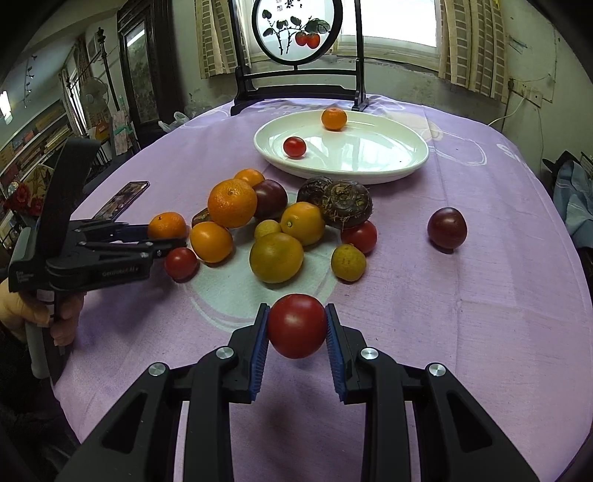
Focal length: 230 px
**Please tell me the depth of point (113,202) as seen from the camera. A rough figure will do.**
0.29 m

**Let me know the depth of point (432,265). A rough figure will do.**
0.18 m

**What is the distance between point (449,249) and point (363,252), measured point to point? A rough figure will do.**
0.09 m

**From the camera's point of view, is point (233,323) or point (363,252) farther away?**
point (363,252)

